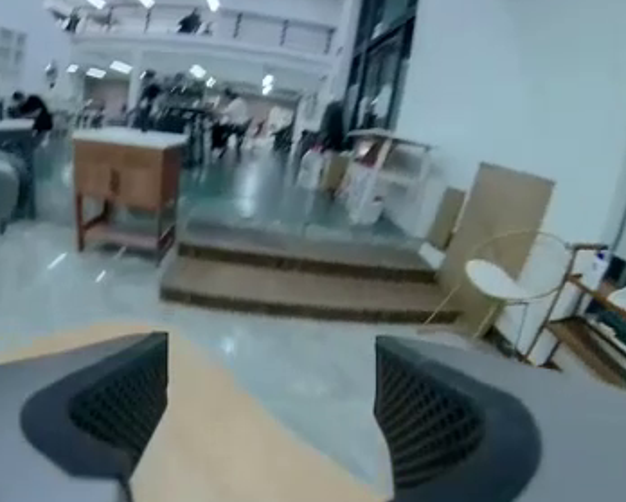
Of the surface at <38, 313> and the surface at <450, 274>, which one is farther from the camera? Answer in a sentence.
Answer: That's the surface at <450, 274>.
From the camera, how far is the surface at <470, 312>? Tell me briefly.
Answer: Estimated at 1.70 meters.
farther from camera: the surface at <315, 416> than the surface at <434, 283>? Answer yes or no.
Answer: No
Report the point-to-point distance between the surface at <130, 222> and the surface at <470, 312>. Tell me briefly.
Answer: 2.41 meters or so.
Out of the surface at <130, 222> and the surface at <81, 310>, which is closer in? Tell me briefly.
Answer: The surface at <81, 310>, it seems.
